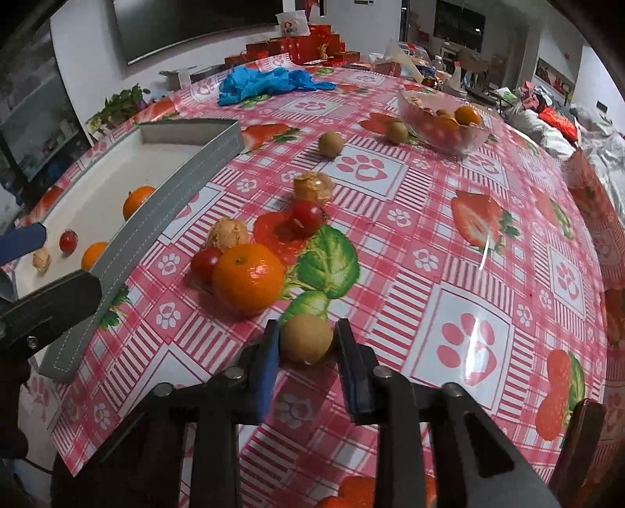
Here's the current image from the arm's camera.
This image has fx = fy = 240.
- Need to know the nearer one: the counter located at <430, 242> or the big orange located at <249, 278>.
- the big orange
- What's the distance between the blue cloth located at <266, 84> and the counter located at <430, 242>?
- around 375 millimeters
- What's the distance from my viewpoint to the brown kiwi located at <307, 338>?
- around 106 millimeters
